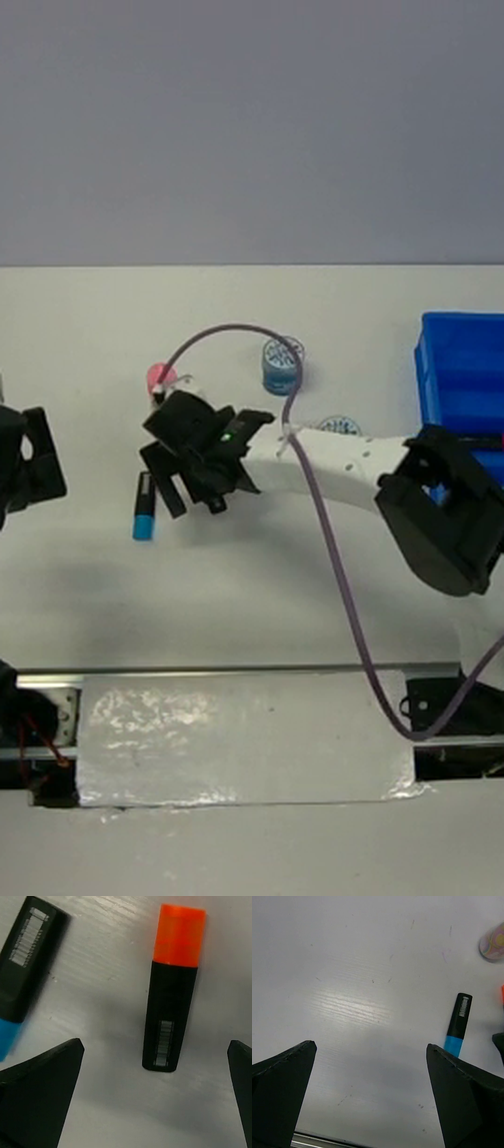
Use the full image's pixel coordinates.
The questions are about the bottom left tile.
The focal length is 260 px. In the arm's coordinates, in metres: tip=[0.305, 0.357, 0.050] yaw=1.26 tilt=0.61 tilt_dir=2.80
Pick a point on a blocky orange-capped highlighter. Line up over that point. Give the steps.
Blocky orange-capped highlighter: pixel (171, 987)
Going straight down, the gripper lands at: (154, 1034)
Gap right in the image ≈ 0.011 m
Gap up in the image ≈ 0.031 m
Image right, in the arm's axes = (cos(yaw), sin(yaw)) = (cos(1.26), sin(1.26)) = (0.306, 0.952)
Image up, in the arm's axes = (-sin(yaw), cos(yaw)) = (-0.952, 0.306)
Move = gap right * image right + gap up * image up = 0.011 * (0.306, 0.952) + 0.031 * (-0.952, 0.306) = (-0.026, 0.020) m
New position = tip + move = (0.305, 0.357) + (-0.026, 0.020) = (0.279, 0.377) m
Length of the move = sqrt((-0.026)^2 + 0.020^2) = 0.033 m
Lined up before the move (within 0.02 m)? 0.033 >= 0.02, so no
